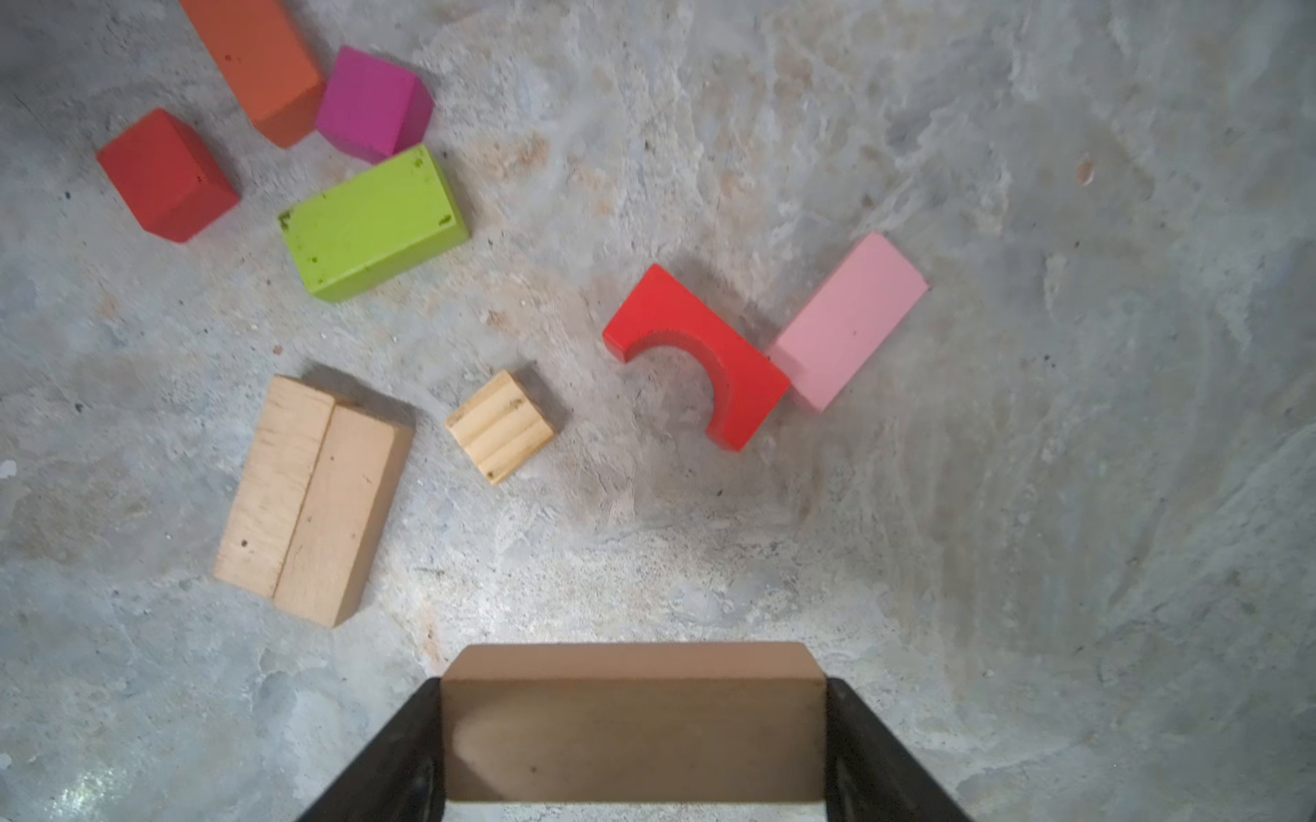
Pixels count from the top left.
Q1. Using screen coordinates where y increases downward, is the dy needed to move a cursor from the small tan block @ (500,429) to the pink brick @ (870,292) positive or negative?
A1. negative

Q2. Drawing a vertical line through the pink brick @ (870,292), how many of the magenta cube @ (377,107) and the pink brick @ (870,292) lie strictly to its right in the picture: one or none?
A2. none

Q3. Trading the positions of the square block @ (157,161) and the small tan block @ (500,429), which of them, the square block @ (157,161) or the small tan block @ (500,429), moves to the left?
A3. the small tan block

Q4. Pulling the pink brick @ (870,292) toward the side edge of the photo it's closest to: right or left?
A4. right

Q5. Tallying items from right to left across the image, does the square block @ (157,161) get tallied before the magenta cube @ (377,107)?
A5. no

